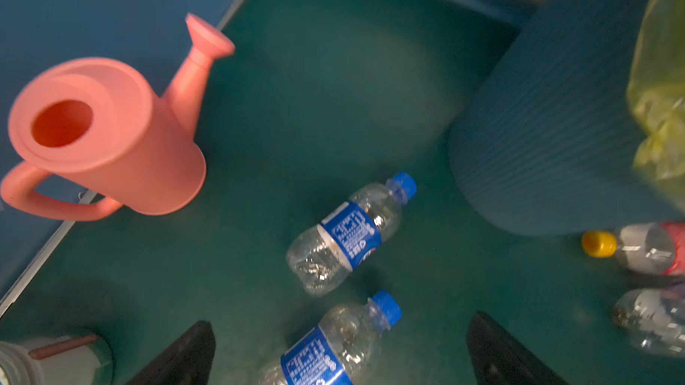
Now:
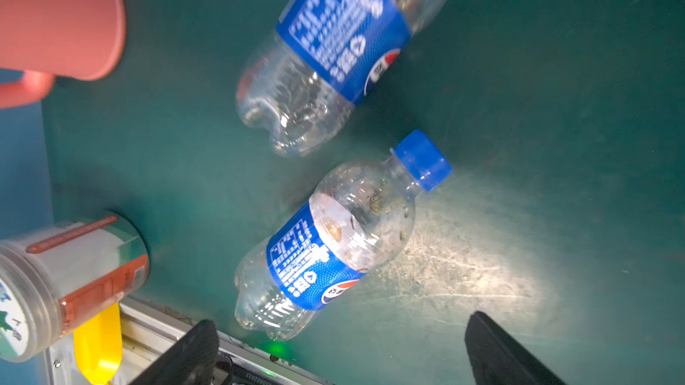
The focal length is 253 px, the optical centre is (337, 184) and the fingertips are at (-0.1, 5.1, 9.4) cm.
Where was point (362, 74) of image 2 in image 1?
[361, 256]
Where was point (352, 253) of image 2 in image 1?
[349, 366]
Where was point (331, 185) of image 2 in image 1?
[335, 317]
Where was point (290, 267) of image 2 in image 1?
[306, 375]
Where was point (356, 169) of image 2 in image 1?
[348, 309]
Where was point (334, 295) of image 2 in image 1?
out of view
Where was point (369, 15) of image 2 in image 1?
[368, 233]
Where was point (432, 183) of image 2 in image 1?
[393, 321]
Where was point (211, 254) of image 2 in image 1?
out of view
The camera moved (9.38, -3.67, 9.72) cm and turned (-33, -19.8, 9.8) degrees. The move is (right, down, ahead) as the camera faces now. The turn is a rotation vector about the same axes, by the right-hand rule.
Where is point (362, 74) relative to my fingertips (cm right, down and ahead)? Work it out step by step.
In image 1: (361, 256)
Lens distortion: small
Without the rotation = (361, 256) rotated by (33, 19.8, -9.8) degrees = (459, 90)
Shift in x = 459 - 362 = 97 px
Pixels from centre = 459 - 337 = 122 px
Depth = (focal length * move right - pixels from centre * move ahead) / shift = (253 * 9.38 - 122 * 9.72) / 97 = (2373.14 - 1185.84) / 97 = 1187.3 / 97 = 12.2 cm
Right of the camera ≈ 1.2 cm
Down from the camera ≈ -5.0 cm
Offset = (right, down, depth) - fingertips = (1.2, -5.0, 12.2) - (-0.1, 5.1, 9.4) = (1.3, -10.1, 2.8) cm
Between the fingers? no
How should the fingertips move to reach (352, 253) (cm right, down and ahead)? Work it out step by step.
In image 1: (349, 366)
Lens distortion: small
Without the rotation = (349, 366) rotated by (33, 19.8, -9.8) degrees = (449, 191)
Shift in x = 449 - 352 = 97 px
Pixels from centre = 449 - 337 = 112 px
Depth = (focal length * move right - pixels from centre * move ahead) / shift = (253 * 9.38 - 112 * 9.72) / 97 = (2373.14 - 1088.64) / 97 = 1284.5 / 97 = 13.2 cm
Right of the camera ≈ 0.8 cm
Down from the camera ≈ 3.3 cm
Offset = (right, down, depth) - fingertips = (0.8, 3.3, 13.2) - (-0.1, 5.1, 9.4) = (0.9, -1.8, 3.8) cm
Between the fingers? no
